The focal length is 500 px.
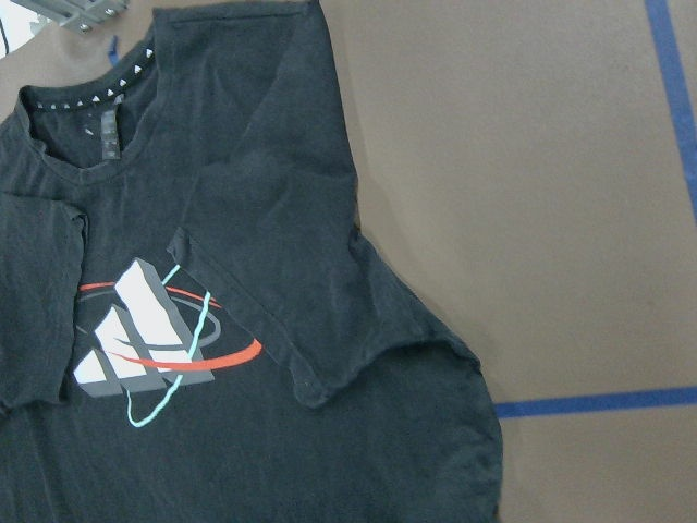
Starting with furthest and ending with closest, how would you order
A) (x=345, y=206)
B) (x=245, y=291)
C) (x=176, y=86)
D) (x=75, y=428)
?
(x=75, y=428) → (x=176, y=86) → (x=245, y=291) → (x=345, y=206)

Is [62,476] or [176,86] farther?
[62,476]

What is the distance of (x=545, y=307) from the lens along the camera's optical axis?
0.293 meters

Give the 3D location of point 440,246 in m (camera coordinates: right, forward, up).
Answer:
(0.057, 0.319, 0.008)

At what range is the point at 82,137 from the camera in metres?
0.451

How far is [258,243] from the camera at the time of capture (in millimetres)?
373

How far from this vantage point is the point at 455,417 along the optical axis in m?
0.314

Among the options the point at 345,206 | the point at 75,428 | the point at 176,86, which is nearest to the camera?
the point at 345,206

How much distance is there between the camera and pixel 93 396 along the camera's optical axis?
1.486 ft

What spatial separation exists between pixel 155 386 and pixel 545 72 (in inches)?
14.66

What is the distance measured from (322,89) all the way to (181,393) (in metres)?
0.263

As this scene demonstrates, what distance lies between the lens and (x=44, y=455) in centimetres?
48.2

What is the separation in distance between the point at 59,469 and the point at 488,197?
46.0 cm

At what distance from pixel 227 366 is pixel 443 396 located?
170 millimetres

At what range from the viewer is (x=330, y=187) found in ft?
1.138

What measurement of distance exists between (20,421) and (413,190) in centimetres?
45.4

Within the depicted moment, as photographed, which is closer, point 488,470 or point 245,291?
point 488,470

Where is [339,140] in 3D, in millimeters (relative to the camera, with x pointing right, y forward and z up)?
(-7, 344, 82)

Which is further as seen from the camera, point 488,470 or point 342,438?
point 342,438

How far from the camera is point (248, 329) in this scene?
0.380 meters

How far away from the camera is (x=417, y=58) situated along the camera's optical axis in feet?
1.062

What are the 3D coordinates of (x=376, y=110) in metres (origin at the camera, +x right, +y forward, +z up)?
(0.018, 0.337, 0.100)

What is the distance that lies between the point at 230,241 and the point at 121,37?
21.4cm
